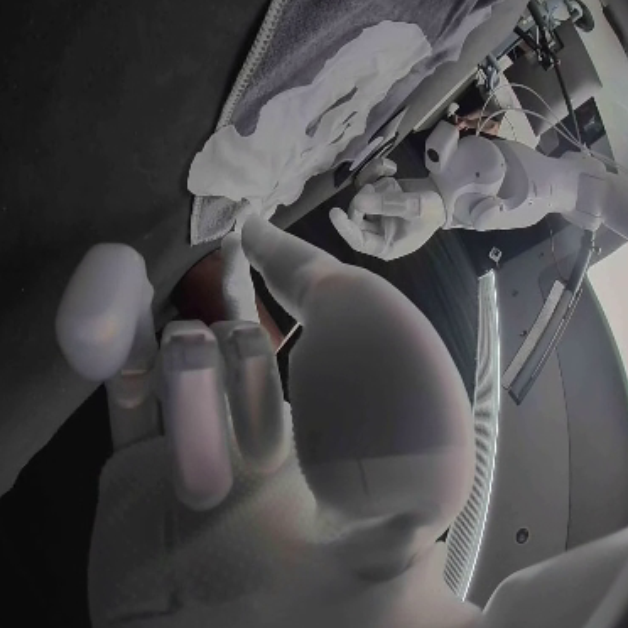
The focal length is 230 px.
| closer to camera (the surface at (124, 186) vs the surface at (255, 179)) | The surface at (124, 186). |
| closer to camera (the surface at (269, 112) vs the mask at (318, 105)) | The surface at (269, 112). |
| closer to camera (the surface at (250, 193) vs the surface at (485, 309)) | The surface at (250, 193). |
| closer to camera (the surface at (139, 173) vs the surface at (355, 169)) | The surface at (139, 173). |
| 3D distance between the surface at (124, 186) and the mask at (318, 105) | 13.4 centimetres. |
